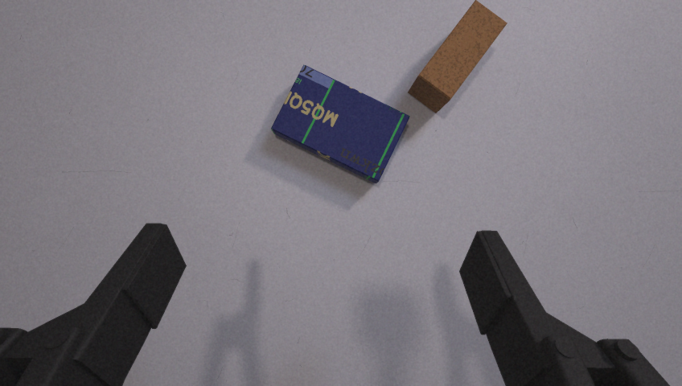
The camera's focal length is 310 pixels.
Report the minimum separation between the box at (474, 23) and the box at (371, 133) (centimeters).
1.8

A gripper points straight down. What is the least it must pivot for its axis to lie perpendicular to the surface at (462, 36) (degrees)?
0

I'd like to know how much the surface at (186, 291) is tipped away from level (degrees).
0

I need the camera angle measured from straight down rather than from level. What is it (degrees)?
4

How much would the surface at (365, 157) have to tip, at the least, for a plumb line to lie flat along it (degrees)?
90

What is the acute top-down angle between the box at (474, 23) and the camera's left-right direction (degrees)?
53

